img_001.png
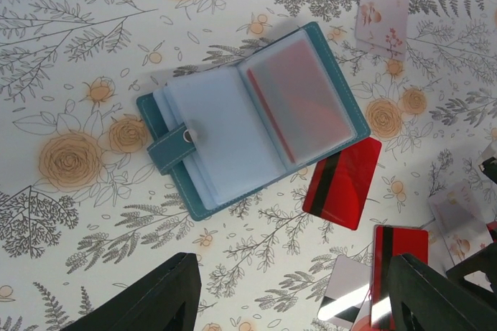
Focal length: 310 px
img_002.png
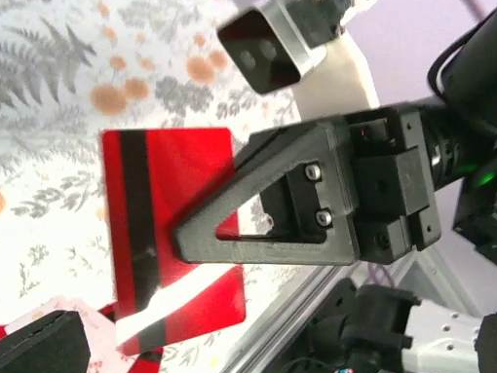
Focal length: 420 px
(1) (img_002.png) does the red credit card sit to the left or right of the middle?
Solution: left
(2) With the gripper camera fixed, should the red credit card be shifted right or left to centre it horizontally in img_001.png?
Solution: left
